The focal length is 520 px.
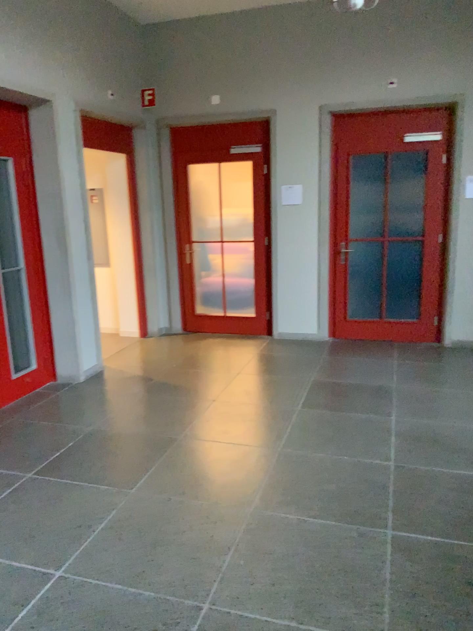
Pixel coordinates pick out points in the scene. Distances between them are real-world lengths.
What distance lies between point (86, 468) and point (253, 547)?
1247 millimetres

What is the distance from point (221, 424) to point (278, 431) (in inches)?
16.3

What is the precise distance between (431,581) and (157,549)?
1188mm

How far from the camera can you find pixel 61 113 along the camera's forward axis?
4.29 m

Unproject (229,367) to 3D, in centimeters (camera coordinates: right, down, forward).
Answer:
(-6, 55, 491)

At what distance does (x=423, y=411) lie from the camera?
12.5 feet

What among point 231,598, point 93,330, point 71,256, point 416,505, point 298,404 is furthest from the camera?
point 93,330

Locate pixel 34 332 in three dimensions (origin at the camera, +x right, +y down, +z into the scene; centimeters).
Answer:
(-176, 21, 457)

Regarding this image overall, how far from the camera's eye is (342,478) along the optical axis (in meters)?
2.96

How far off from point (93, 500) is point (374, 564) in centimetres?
147

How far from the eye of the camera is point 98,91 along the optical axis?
488cm

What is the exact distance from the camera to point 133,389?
4.41m

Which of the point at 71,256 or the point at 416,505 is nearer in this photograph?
the point at 416,505

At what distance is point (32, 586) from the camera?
218cm

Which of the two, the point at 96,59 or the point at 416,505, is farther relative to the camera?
the point at 96,59

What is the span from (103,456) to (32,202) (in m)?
2.26

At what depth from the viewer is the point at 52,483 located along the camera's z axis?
2.99 meters

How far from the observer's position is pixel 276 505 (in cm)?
271

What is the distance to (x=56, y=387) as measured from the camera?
179 inches

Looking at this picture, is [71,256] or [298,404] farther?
[71,256]

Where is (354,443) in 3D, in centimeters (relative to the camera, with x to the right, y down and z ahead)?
(77, 87, 336)

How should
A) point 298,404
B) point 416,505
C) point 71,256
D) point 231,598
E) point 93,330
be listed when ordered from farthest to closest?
point 93,330 > point 71,256 > point 298,404 > point 416,505 > point 231,598

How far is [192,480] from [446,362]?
2.96 metres
